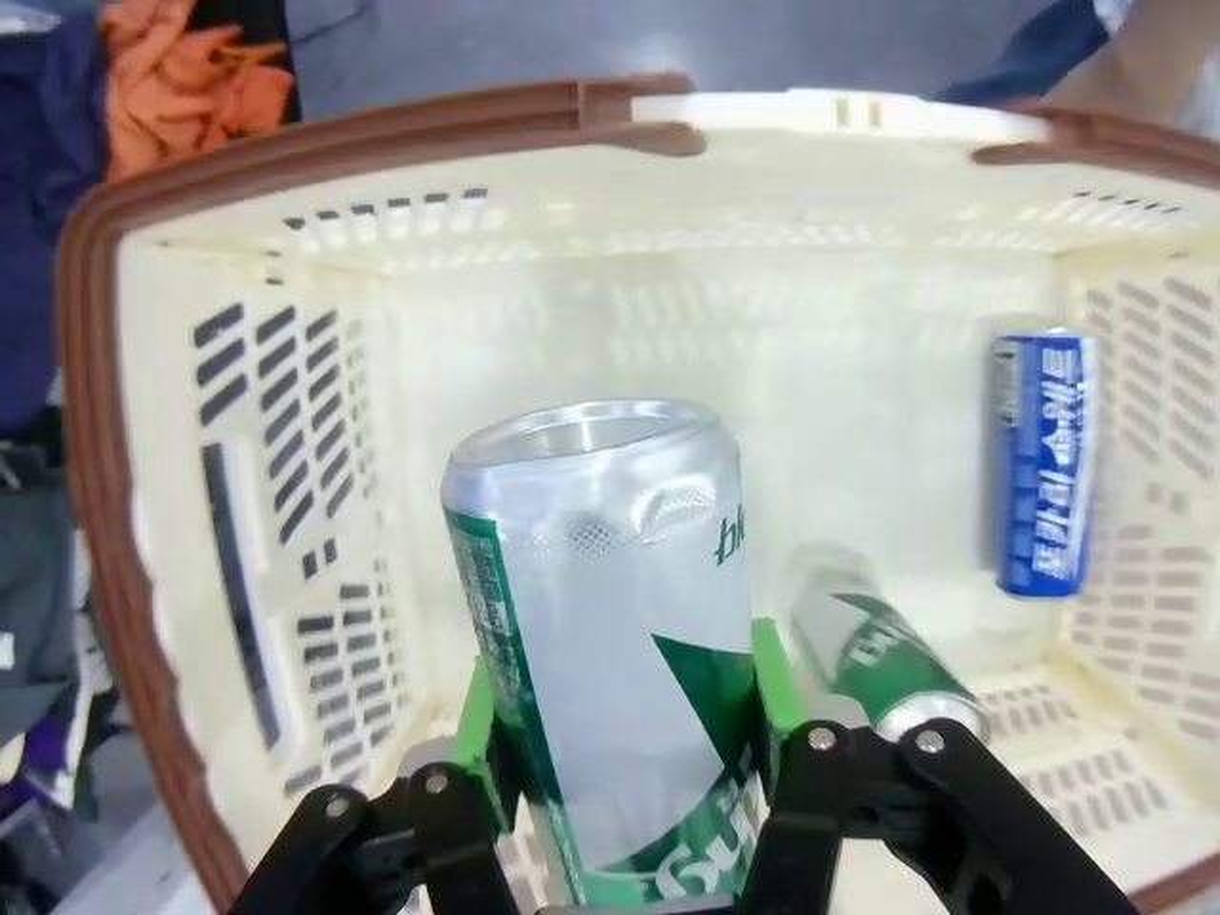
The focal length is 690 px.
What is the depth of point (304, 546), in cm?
24.4
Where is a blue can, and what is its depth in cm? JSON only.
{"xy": [1043, 464], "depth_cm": 28.1}
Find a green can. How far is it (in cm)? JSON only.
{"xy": [610, 650], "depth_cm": 11.0}
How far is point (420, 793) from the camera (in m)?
0.10
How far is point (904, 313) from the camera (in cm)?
32.0
